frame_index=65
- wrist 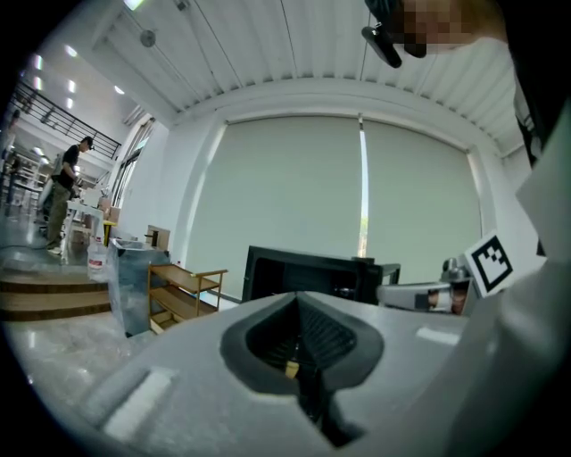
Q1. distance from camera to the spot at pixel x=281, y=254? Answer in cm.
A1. 39.7 cm

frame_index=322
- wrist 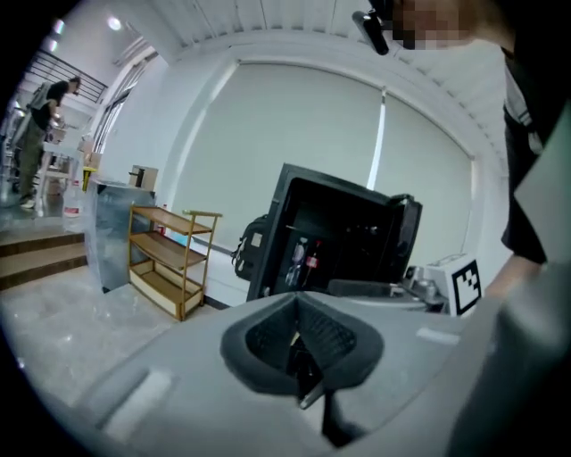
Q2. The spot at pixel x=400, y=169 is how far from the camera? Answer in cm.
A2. 95.1 cm

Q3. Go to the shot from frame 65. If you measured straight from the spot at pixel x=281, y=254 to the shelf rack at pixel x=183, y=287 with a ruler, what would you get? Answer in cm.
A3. 79.4 cm

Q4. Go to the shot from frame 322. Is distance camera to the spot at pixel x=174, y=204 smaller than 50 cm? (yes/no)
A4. no

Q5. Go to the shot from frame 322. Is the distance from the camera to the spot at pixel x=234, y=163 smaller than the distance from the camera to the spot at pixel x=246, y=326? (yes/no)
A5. no

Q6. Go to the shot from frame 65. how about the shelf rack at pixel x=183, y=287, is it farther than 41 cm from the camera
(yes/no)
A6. yes

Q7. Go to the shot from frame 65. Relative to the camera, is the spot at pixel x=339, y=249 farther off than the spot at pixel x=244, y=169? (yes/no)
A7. no

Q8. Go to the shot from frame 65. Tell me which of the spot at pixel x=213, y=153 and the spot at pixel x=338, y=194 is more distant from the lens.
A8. the spot at pixel x=213, y=153

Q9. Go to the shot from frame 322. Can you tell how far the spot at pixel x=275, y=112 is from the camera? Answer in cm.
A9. 96.1 cm

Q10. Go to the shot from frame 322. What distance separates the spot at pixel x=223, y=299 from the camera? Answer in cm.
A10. 90.5 cm

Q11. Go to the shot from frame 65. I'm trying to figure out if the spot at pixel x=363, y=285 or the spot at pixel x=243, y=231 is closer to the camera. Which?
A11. the spot at pixel x=363, y=285

